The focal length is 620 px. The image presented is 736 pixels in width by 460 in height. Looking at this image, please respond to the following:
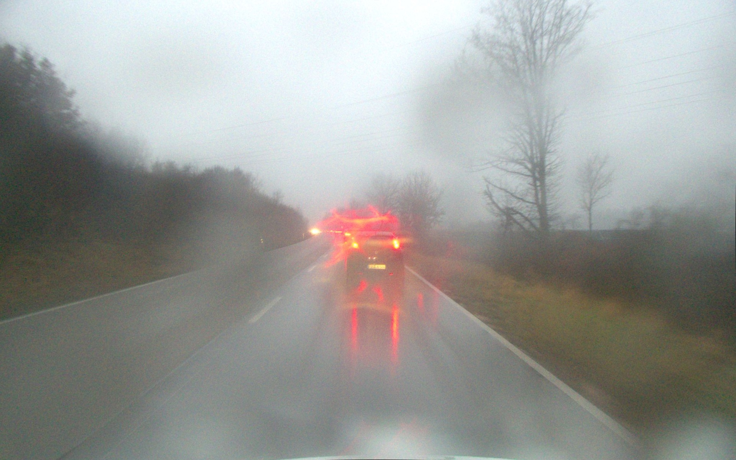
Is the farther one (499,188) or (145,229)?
(499,188)

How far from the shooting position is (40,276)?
17.1 m

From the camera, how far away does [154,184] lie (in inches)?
1303

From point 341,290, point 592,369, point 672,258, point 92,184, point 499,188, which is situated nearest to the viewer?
point 592,369

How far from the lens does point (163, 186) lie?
3735 cm

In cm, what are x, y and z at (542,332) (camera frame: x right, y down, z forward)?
(257, 154, 943)

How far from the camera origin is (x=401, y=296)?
1659cm

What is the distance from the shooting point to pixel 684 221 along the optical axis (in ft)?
50.0

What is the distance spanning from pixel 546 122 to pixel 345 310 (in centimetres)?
2169

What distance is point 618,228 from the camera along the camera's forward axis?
54.0 feet

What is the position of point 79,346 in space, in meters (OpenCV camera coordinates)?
(-3.82, 1.48, 8.02)

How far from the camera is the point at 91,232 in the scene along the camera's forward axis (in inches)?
960

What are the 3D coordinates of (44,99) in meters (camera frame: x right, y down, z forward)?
(-11.05, -4.05, 20.76)

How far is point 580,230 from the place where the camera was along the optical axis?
22.2m

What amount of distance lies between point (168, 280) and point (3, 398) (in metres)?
12.9

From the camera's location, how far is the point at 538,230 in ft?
114

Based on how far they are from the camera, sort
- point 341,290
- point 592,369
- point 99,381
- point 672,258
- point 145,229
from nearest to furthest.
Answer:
point 99,381, point 592,369, point 672,258, point 341,290, point 145,229

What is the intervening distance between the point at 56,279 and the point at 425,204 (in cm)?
5102

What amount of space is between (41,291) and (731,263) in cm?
1587

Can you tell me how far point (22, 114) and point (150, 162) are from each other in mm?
11544

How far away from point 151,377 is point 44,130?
17.6 meters

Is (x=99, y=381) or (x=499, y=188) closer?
(x=99, y=381)
